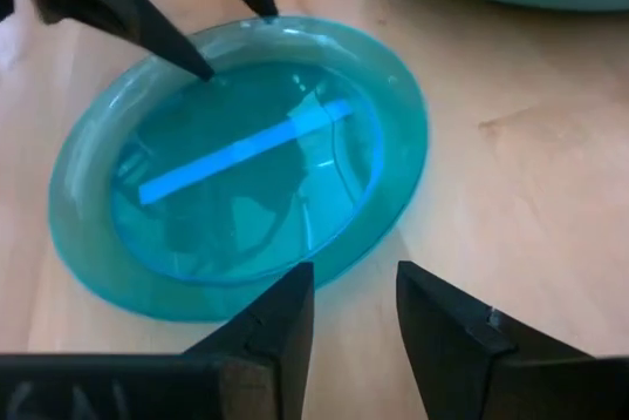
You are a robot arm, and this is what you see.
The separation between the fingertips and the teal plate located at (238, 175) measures 7.2 cm.
